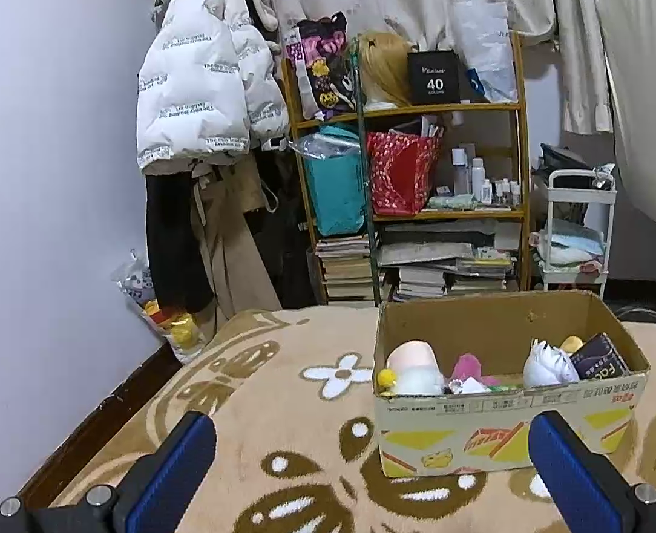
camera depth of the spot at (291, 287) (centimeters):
134.5
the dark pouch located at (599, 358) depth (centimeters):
26.1
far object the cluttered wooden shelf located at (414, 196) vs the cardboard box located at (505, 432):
cluttered wooden shelf
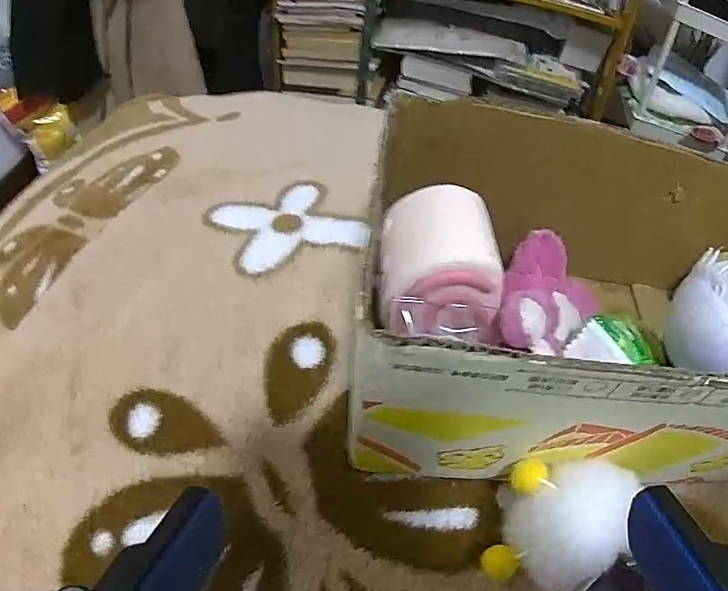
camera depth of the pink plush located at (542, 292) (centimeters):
22.8
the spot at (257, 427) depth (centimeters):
23.5
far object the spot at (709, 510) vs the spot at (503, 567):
spot at (709, 510)
